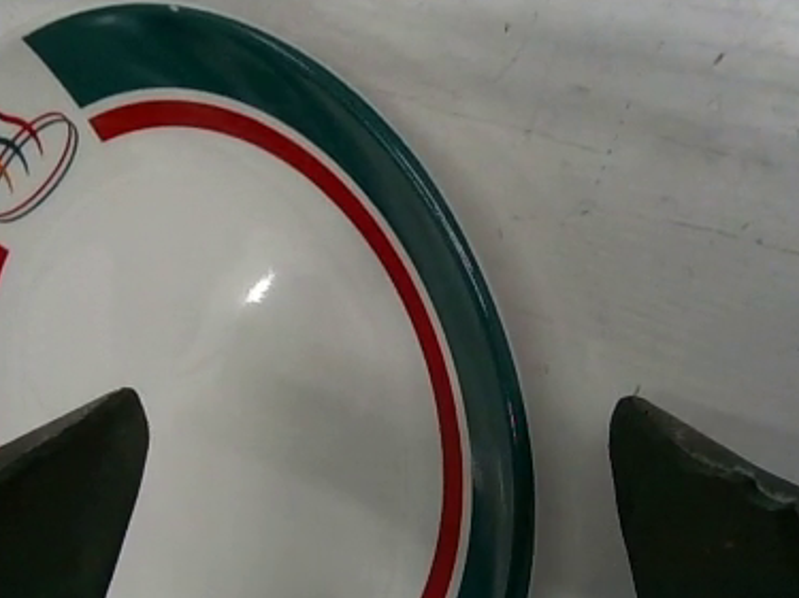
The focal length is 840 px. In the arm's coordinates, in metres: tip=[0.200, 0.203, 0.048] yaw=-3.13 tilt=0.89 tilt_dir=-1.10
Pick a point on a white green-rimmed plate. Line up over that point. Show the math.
White green-rimmed plate: at (148, 201)
Going straight down, the gripper lands at: (440, 390)
Error right in the picture ≈ -0.082 m
Error up in the picture ≈ 0.039 m
Picture right, in the arm's axes = (cos(yaw), sin(yaw)) = (cos(-3.13), sin(-3.13)) = (-1.000, -0.012)
Picture up, in the arm's axes = (-sin(yaw), cos(yaw)) = (0.012, -1.000)
Move = error right × picture right + error up × picture up = -0.082 × (-1.000, -0.012) + 0.039 × (0.012, -1.000) = (0.082, -0.038) m
Goal = tip + move = (0.200, 0.203) + (0.082, -0.038) = (0.282, 0.165) m
Distance to move = √(0.082² + (-0.038)²) = 0.090 m
Lined up to begin with (within 0.02 m)? 0.090 ≥ 0.02, so no
